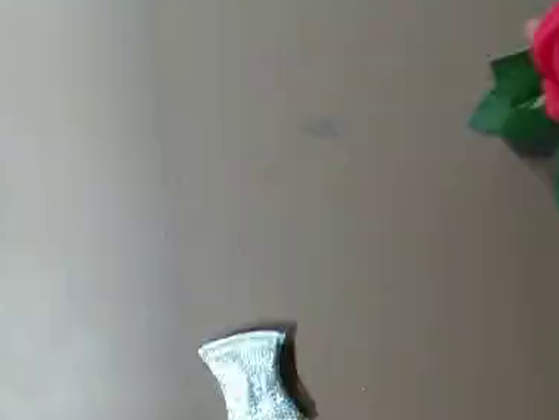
Query: The point at (218, 278) is how far from the camera?
(1) 6 inches (2) 24 inches (3) 12 inches (4) 3 inches
Result: 2
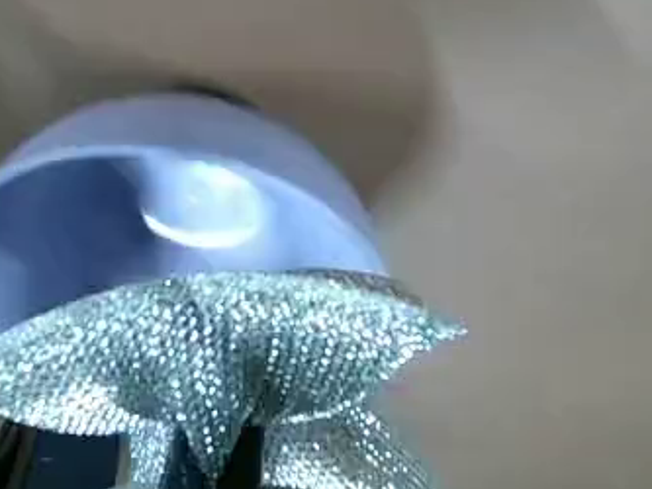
Query: The point at (12, 104) is how far from the camera?
(1) 6 inches (2) 9 inches
Result: 2
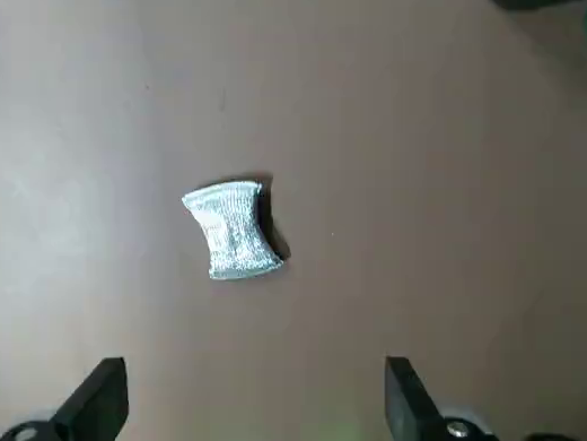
Query: The point at (332, 87) is how far from the camera?
(1) 19 inches (2) 33 inches
Result: 1
